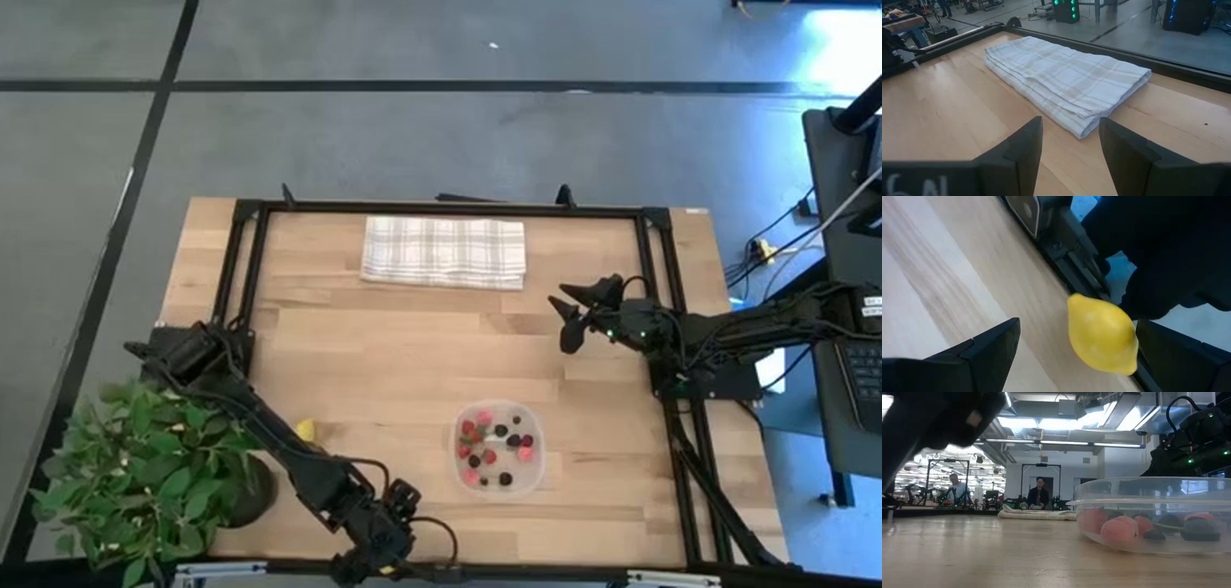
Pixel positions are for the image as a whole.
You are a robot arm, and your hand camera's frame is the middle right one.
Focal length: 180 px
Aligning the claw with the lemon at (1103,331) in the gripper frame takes 1.7 centimeters to the right and 0.2 centimeters down.
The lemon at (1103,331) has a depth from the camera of 10.6 centimeters.
